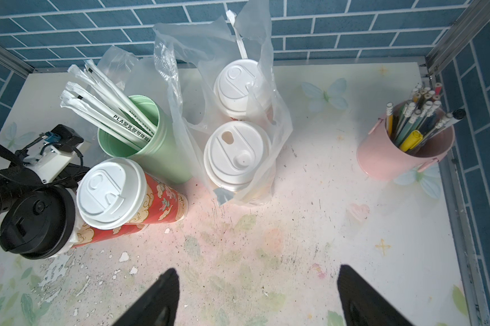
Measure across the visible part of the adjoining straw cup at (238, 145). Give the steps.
Actual size ≈ 8.6 cm
Endpoints: (214, 183), (253, 123)
Size in the image = sqrt((253 - 214)^2 + (183 - 123)^2) = 72 px
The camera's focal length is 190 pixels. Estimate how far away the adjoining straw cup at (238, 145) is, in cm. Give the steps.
Distance = focal length * actual size / size in the image = 190 * 8.6 / 72 = 22.7 cm
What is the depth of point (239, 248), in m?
0.379
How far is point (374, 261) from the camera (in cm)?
34.6
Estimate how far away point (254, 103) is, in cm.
25.2
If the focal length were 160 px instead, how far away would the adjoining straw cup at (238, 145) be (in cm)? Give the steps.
Distance = focal length * actual size / size in the image = 160 * 8.6 / 72 = 19.1 cm
